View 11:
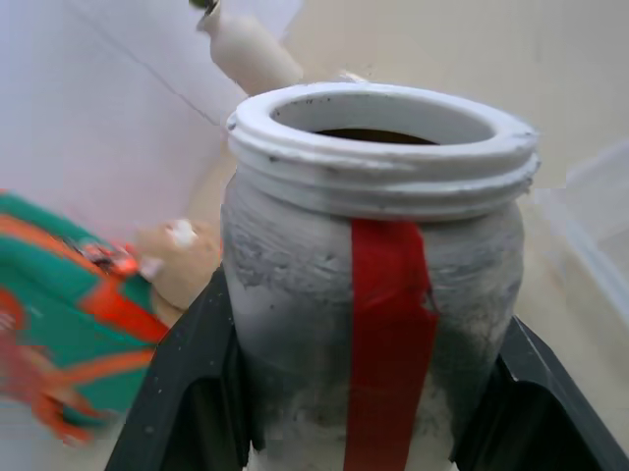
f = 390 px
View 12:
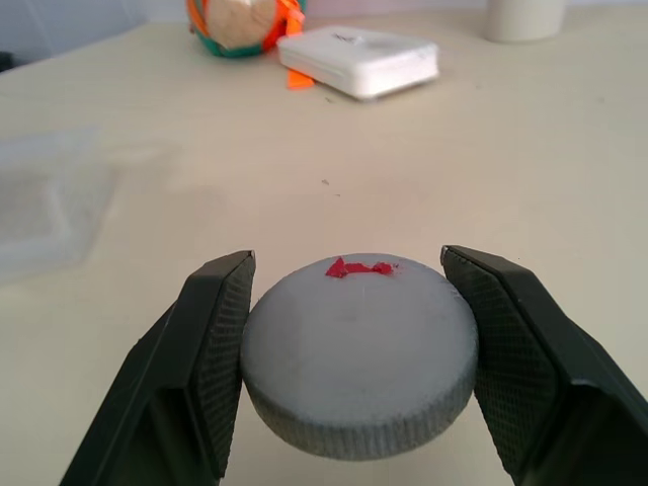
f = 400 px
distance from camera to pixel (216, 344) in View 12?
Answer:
Approximately 65 millimetres.
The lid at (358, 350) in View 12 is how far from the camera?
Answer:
The lid at (358, 350) in View 12 sits about 72 millimetres away.
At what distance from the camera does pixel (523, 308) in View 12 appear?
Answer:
About 66 millimetres from the camera.
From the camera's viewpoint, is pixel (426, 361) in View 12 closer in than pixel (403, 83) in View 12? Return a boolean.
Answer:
True
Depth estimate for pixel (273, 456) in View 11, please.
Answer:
It's 68 millimetres away.
